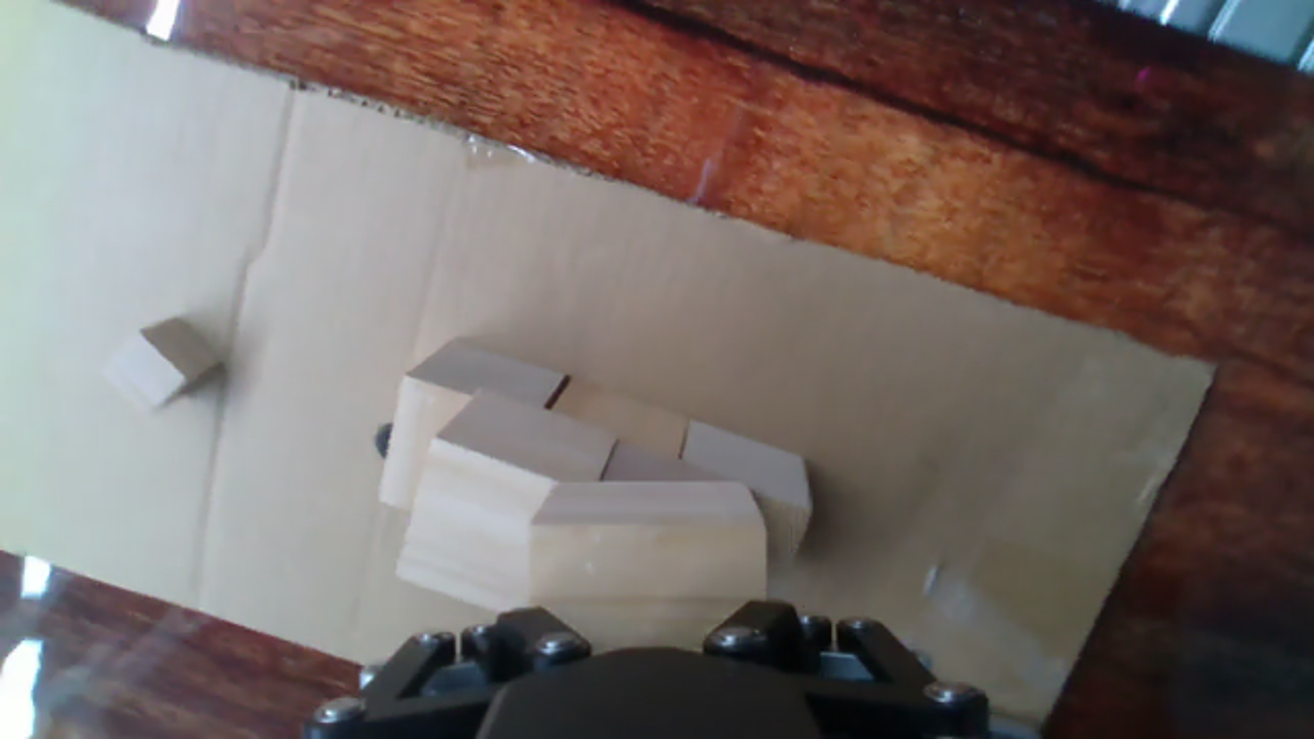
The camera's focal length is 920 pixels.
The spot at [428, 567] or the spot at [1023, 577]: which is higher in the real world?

the spot at [428, 567]

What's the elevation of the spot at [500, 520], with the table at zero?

126 mm

